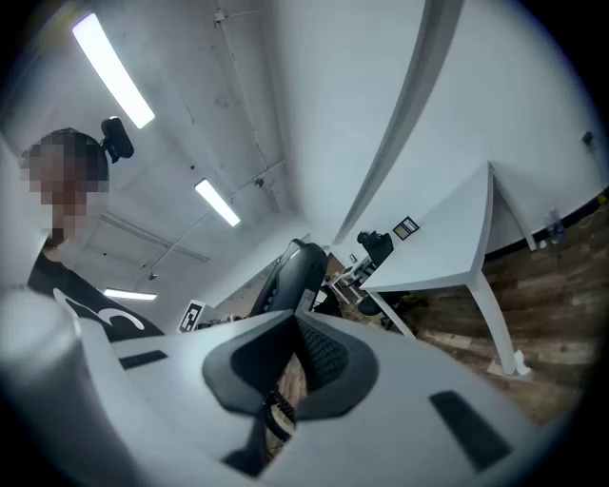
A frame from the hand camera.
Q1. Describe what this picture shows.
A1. A wide fisheye view of a white-walled room with a wood-look floor, showing a pale gripper with dark jaws in the foreground, a person in a dark top with a white design on the left, and furniture further back.

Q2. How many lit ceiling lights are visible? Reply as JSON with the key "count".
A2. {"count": 3}

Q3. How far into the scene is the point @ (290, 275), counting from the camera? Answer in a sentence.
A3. The depth of the point @ (290, 275) is 0.16 meters.

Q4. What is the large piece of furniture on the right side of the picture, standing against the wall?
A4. It is a white table.

